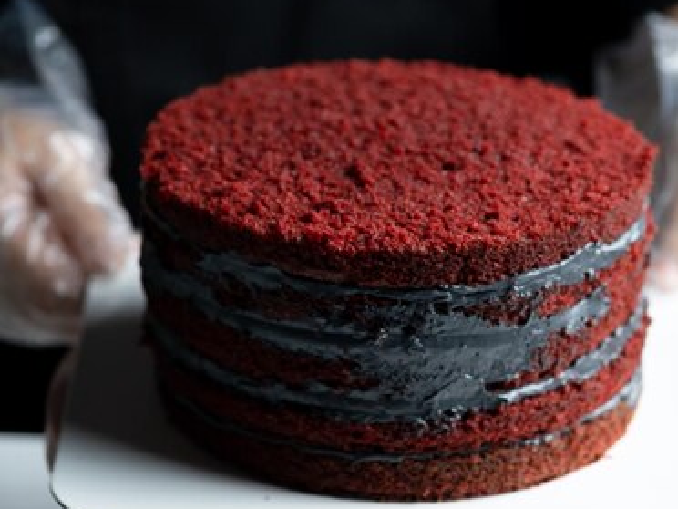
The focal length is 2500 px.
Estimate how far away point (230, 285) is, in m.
0.850
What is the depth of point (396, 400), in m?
0.849
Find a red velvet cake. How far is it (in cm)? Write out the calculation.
Position in the image: (398, 276)
Endpoints: (146, 247), (642, 305)
Size in the image = √((642 - 146)² + (305 - 247)²) = 499 px
Real size ≈ 17.2 cm
Depth = focal length · real size / size in the image = 2500 · 17.2 / 499 = 86.2 cm
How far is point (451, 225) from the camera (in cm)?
83.0
